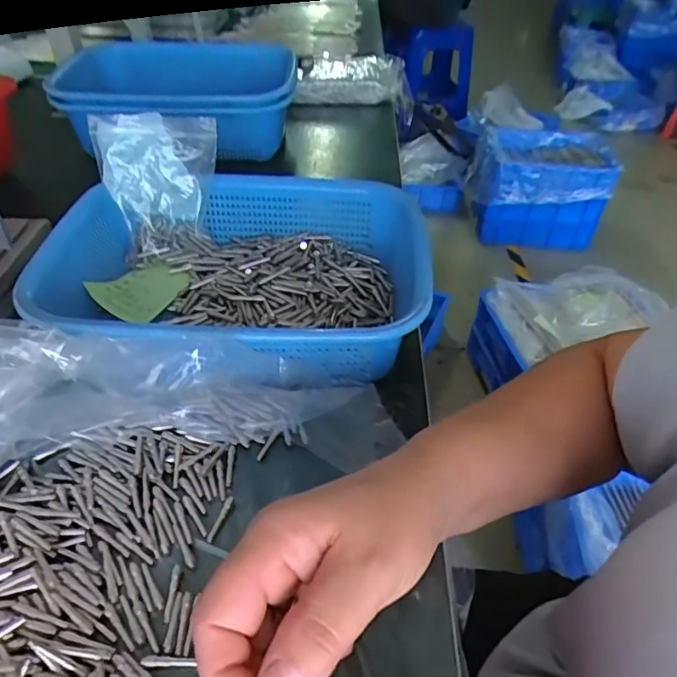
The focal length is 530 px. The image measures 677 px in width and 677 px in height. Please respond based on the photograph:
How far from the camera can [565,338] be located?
126.3 cm

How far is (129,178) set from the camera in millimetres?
447

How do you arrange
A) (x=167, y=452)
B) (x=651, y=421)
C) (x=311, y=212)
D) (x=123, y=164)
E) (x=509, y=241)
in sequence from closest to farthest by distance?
(x=651, y=421) → (x=167, y=452) → (x=123, y=164) → (x=311, y=212) → (x=509, y=241)

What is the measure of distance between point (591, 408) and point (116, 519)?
29.5 centimetres

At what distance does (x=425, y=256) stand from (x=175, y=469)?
25.3cm

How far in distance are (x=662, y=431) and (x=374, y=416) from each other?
167 millimetres

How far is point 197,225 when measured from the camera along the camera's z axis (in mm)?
491

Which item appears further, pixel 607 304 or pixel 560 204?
pixel 560 204

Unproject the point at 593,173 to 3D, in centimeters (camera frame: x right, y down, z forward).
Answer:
(80.6, -52.1, 166.7)

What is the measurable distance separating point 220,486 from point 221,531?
0.028 meters

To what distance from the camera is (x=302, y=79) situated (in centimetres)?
85.3

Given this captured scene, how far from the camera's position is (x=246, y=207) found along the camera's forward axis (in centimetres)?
49.8

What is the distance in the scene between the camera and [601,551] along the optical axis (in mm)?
777

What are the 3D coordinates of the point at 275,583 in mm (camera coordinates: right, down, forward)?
(-24, 93, 201)

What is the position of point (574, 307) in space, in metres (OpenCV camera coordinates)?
(0.581, -0.076, 1.296)

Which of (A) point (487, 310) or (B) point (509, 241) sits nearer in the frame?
(A) point (487, 310)

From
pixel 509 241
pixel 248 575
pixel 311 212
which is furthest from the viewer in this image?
pixel 509 241

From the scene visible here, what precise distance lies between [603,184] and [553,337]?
2.337 feet

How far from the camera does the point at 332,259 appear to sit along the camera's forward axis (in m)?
0.477

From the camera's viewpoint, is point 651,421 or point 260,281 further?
point 260,281

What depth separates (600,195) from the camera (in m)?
1.710

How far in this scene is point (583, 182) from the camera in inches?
65.06
